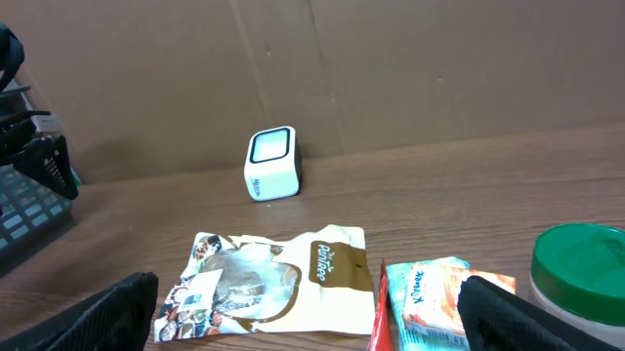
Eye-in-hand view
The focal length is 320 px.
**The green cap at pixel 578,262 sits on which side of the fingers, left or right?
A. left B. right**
B.

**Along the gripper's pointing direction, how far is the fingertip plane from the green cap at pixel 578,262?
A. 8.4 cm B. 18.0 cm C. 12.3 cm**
A.

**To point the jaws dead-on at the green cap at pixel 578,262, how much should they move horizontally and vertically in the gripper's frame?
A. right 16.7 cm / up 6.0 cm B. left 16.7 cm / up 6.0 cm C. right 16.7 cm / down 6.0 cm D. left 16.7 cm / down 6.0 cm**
C.

